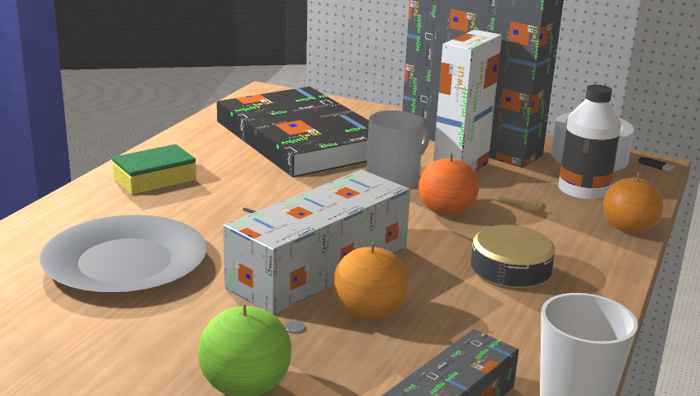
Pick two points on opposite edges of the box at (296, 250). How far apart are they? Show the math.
True size ~ 21.4 cm
Endpoints: (225, 279), (409, 205)
Size in pixels = sqrt((409 - 225)**2 + (279 - 205)**2) = 198 px
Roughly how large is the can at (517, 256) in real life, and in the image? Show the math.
True size ~ 8.3 cm
Endpoints: (471, 252), (553, 260)
Size in pixels = sqrt((553 - 471)**2 + (260 - 252)**2) = 82 px
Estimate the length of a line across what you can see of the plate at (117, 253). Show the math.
True size ~ 16.7 cm
Endpoints: (39, 259), (206, 248)
Size in pixels = sqrt((206 - 39)**2 + (259 - 248)**2) = 167 px
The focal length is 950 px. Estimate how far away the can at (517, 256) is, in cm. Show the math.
Distance = focal length * true size / size in pixels = 950 * 8.3 / 82 = 96.2 cm
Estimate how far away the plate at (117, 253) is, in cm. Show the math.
Distance = focal length * true size / size in pixels = 950 * 16.7 / 167 = 95.0 cm
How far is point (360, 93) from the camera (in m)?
1.725
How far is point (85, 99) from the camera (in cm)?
335.7
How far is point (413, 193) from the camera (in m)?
1.176
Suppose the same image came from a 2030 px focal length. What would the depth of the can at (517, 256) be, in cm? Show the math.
Distance = focal length * true size / size in pixels = 2030 * 8.3 / 82 = 205.5 cm
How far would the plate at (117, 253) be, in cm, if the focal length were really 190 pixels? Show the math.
Distance = focal length * true size / size in pixels = 190 * 16.7 / 167 = 19.0 cm
